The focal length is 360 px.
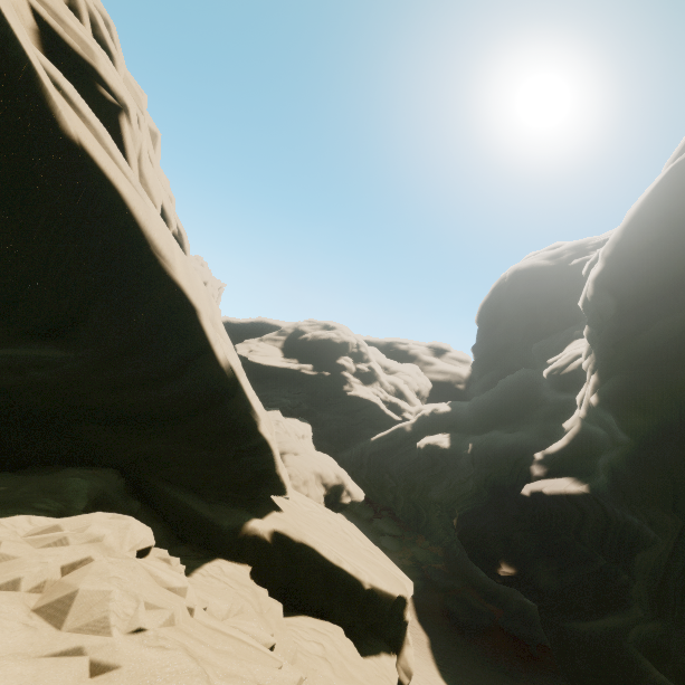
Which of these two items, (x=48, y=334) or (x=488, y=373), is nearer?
(x=48, y=334)

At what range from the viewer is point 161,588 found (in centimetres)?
375

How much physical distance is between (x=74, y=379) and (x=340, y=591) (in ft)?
28.1

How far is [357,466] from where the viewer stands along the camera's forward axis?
181ft

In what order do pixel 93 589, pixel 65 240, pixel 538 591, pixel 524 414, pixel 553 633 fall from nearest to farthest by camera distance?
pixel 93 589 < pixel 65 240 < pixel 553 633 < pixel 538 591 < pixel 524 414

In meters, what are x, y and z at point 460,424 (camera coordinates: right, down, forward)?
(16.92, 11.66, 51.38)

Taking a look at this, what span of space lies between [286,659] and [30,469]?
7432 mm

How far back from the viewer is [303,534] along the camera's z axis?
31.8 feet

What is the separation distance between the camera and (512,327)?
72.2m

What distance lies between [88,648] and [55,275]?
5.34 meters

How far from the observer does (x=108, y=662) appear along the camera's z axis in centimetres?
266

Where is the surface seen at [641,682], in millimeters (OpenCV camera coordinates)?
(13412, 15213, 16341)

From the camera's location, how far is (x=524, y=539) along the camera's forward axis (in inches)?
1061

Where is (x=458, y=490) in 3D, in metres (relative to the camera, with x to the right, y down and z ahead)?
(12.52, 15.89, 38.87)

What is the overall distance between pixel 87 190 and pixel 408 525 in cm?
5085

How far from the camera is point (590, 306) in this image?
27.8 m

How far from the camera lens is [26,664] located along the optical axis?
2.52 metres

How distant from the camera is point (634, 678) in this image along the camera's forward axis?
1661cm

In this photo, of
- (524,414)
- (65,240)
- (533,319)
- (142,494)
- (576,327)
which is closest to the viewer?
(65,240)

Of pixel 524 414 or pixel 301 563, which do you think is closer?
pixel 301 563

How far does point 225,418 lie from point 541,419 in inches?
1571

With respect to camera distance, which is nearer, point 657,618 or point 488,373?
point 657,618

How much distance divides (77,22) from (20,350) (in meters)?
8.26
